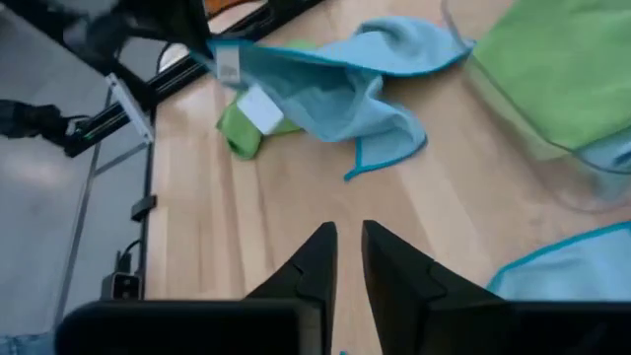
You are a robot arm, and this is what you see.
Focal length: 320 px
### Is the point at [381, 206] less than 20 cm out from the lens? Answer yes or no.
No

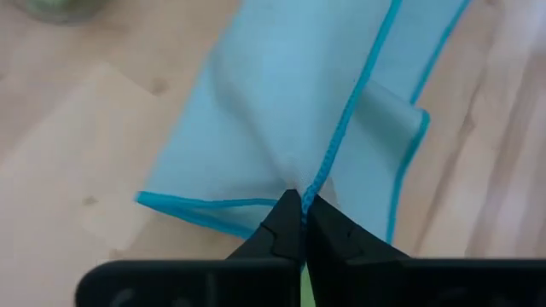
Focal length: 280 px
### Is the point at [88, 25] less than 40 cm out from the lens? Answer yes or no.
Yes

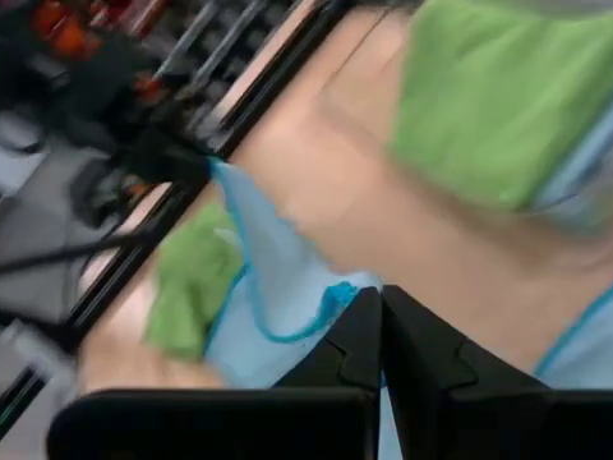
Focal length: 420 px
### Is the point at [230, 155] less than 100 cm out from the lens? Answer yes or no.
Yes

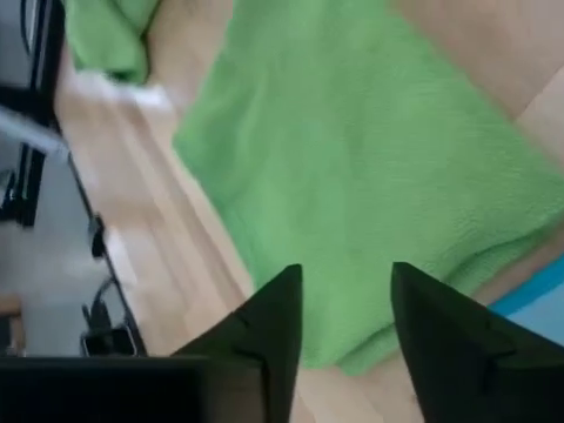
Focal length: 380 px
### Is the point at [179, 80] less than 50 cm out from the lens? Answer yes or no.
Yes

